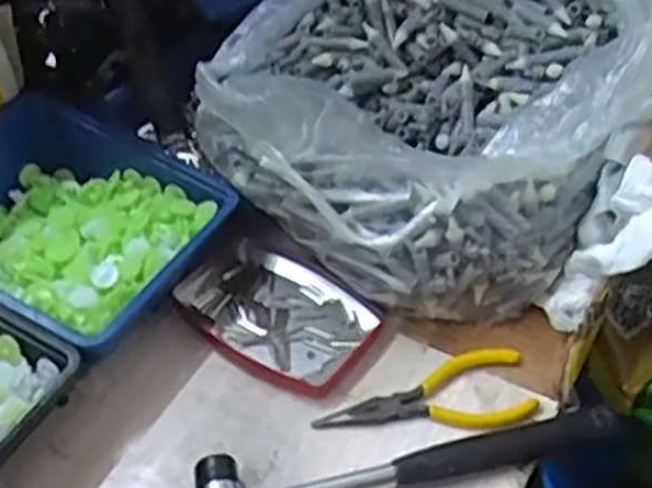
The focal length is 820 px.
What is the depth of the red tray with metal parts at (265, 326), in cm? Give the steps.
Edges: (202, 264), (351, 367)
Real size ≈ 11.5 cm
Size in pixels = √((351 − 202)² + (367 − 264)²) = 181 px
Distance from the camera = focal length × real size ÷ size in pixels = 820 × 11.5 ÷ 181 = 52.1 cm
